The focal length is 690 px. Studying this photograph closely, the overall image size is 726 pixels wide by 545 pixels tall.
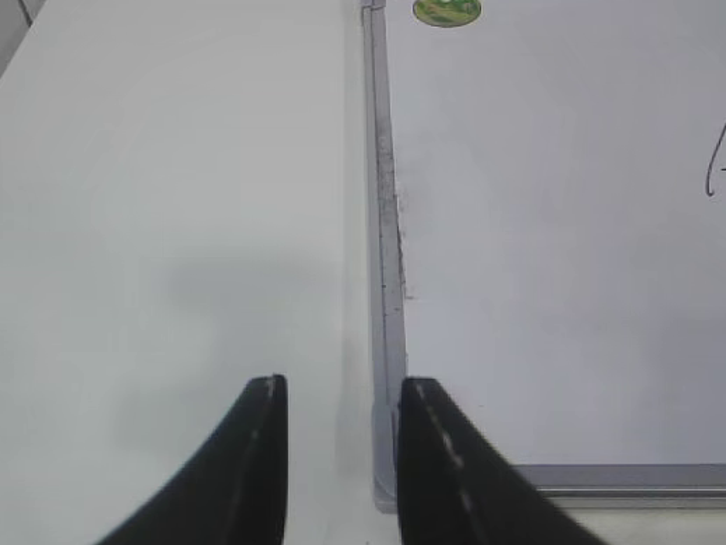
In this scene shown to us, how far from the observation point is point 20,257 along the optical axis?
0.41 m

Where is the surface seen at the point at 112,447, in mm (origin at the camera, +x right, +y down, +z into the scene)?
(-124, 87, 340)

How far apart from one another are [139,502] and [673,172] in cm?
36.1

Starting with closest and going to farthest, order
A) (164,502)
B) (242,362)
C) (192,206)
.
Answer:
(164,502)
(242,362)
(192,206)

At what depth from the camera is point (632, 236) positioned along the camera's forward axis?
1.340ft

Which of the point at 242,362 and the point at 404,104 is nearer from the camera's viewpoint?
the point at 242,362

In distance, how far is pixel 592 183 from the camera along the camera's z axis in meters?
0.43

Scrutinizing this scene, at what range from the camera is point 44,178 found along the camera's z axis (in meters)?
0.46

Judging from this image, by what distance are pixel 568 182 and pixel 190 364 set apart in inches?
9.99

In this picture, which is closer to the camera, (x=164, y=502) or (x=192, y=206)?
(x=164, y=502)

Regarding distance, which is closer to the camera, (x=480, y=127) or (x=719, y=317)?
(x=719, y=317)

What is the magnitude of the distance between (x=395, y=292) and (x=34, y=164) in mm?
269

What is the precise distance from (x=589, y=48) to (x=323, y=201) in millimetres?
241

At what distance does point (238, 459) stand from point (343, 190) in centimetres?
35.9

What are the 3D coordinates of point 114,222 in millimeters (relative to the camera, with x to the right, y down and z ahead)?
(-158, -31, 429)

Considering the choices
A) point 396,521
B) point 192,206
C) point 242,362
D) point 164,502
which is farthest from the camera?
point 192,206

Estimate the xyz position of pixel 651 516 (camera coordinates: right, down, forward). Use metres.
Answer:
(0.127, 0.108, 0.319)

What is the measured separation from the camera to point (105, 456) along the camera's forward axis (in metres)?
0.34

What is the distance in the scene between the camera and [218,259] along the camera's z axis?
41.0 centimetres

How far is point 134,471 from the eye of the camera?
33.3cm

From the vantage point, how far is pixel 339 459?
33.5cm

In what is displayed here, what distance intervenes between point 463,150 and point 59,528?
1.044 feet

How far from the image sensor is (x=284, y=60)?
20.55 inches
